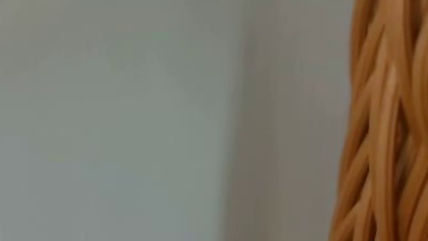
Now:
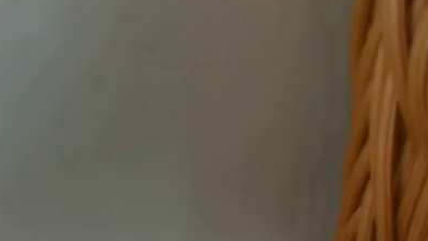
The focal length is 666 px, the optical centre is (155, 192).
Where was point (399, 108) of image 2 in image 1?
moved
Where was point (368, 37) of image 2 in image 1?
moved
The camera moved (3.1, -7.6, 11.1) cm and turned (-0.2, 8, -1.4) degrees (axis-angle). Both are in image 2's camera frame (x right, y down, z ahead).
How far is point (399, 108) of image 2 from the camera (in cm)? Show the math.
Same point in image 1: it moved, so can't triangulate
Depth by eye ≈ 11.0 cm
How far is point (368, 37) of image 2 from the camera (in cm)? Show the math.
Same point in image 1: it moved, so can't triangulate
Depth by eye ≈ 11.6 cm
